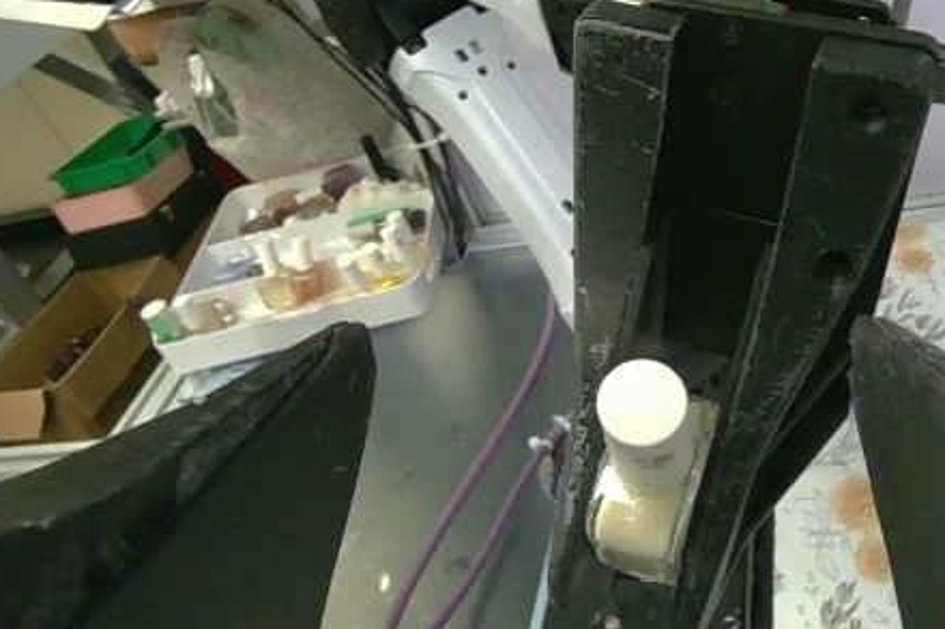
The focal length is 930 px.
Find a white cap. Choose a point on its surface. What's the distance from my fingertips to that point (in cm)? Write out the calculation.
Where the fingertips would meet: at (609, 333), depth ≈ 14.9 cm
White cap: at (641, 400), depth ≈ 16.0 cm
Forward = object depth − fingertip depth = 16.0 − 14.9 = 1.1 cm
Right of the fingertips ≈ 0.5 cm
Down from the fingertips ≈ 1.3 cm
Distance = √(forward² + right² + down²) = √(1.1² + 0.5² + 1.3²) = 1.8 cm
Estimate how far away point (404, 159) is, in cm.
101.4
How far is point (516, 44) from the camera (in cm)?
54.1
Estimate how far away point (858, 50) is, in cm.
17.7
